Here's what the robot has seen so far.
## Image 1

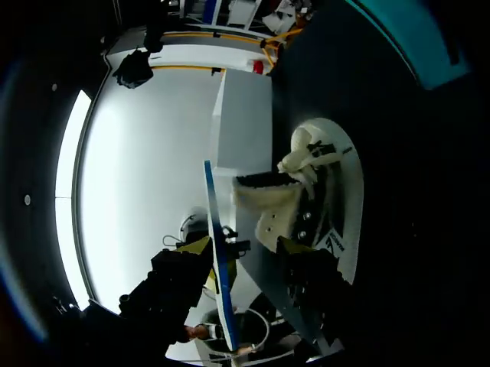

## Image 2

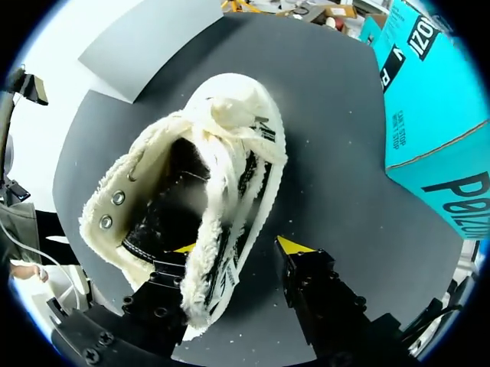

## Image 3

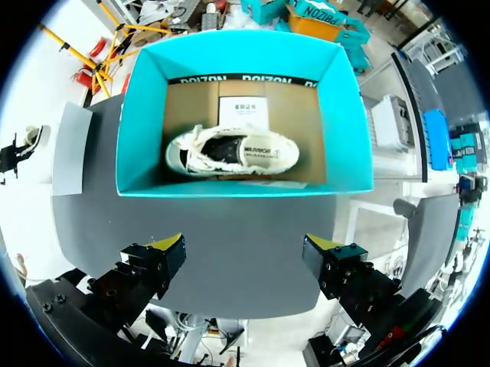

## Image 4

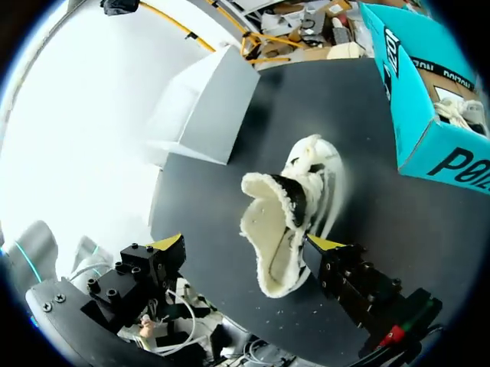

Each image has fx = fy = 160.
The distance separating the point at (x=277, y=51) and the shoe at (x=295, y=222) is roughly 81.6 in.
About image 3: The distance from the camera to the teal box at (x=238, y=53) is 9.8 in.
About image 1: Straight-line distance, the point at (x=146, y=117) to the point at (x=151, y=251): 57.5 in.
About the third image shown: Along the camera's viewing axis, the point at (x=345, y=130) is 10.2 in out.
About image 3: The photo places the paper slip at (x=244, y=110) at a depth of 13.6 in.
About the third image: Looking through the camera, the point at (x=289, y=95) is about 13.5 in away.
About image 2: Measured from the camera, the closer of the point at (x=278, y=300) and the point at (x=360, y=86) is the point at (x=278, y=300).
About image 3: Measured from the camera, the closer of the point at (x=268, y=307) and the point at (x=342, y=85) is the point at (x=342, y=85).
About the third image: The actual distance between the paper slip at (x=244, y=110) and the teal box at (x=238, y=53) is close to 5.3 in.
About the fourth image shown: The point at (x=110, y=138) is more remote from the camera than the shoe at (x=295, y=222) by 33.9 in.
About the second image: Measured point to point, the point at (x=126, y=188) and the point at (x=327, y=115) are 7.6 in apart.
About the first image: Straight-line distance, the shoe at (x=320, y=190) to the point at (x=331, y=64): 8.5 in.
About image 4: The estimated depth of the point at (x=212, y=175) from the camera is 16.8 in.
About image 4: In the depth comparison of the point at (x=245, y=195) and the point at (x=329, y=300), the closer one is the point at (x=329, y=300).
